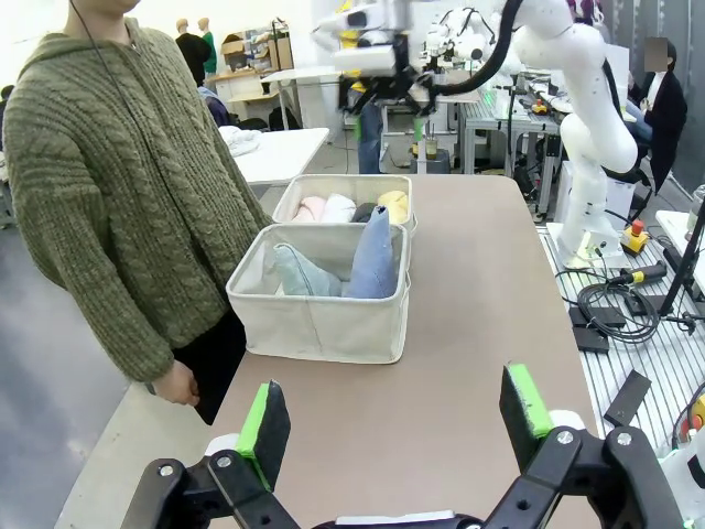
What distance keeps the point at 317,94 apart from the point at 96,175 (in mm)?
3982

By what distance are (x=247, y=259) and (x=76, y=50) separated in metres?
0.464

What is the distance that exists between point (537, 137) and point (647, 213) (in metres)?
1.105

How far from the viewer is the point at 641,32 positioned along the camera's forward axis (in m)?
2.763

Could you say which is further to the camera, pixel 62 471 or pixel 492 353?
pixel 62 471

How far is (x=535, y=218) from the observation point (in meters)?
2.642

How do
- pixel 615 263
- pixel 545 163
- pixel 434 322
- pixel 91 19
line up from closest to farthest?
pixel 91 19
pixel 434 322
pixel 615 263
pixel 545 163

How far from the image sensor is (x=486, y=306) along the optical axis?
734 millimetres

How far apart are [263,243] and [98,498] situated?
55.58 inches

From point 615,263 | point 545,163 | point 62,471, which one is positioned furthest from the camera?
point 545,163

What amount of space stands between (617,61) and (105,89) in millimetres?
2699

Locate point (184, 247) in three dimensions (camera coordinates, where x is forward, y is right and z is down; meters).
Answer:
(0.615, -0.272, -0.037)

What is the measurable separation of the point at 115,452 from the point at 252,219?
1376 millimetres

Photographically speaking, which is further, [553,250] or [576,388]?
[553,250]

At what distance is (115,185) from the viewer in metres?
0.501

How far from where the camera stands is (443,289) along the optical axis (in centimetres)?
78.6

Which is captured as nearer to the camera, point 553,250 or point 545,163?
point 553,250

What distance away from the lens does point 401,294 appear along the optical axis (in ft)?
1.924

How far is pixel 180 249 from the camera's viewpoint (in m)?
0.606

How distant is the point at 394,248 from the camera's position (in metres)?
0.730

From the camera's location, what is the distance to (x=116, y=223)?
0.520m

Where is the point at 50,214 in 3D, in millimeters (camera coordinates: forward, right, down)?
(417, -395, -73)

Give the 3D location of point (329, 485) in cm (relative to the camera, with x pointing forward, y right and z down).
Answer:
(48.8, -2.8, 29.2)
